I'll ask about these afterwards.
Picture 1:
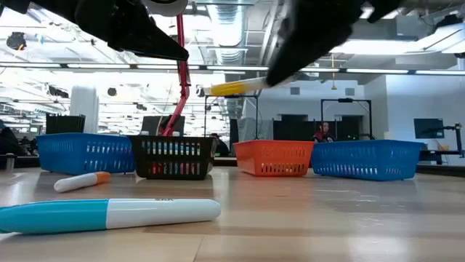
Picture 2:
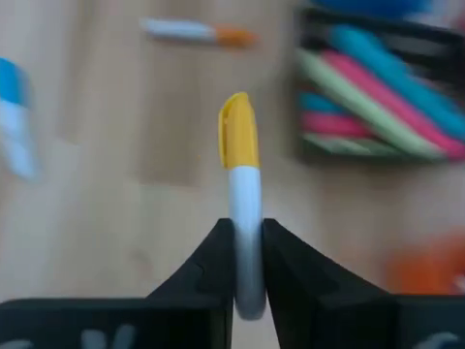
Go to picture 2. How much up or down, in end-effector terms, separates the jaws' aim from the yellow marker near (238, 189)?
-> 1.5 cm up.
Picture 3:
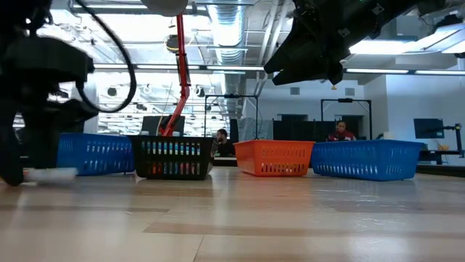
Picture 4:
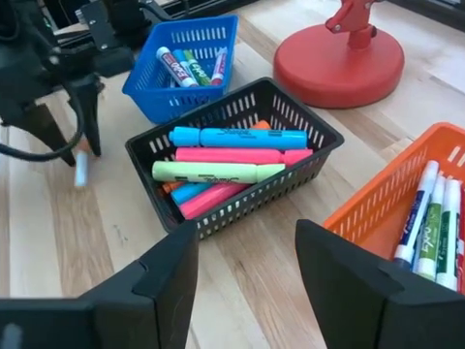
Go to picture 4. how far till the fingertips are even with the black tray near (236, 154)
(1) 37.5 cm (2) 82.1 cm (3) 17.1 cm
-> (3)
